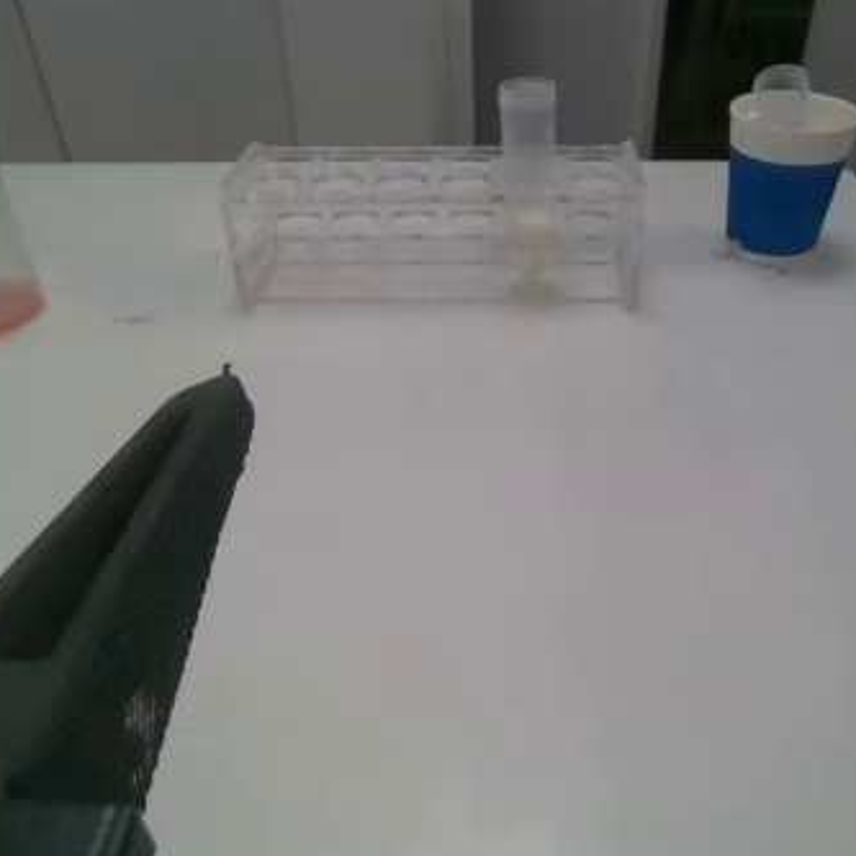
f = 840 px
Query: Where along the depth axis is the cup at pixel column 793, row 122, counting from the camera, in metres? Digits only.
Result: 0.499
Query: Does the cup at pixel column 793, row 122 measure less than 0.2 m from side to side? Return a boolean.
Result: true
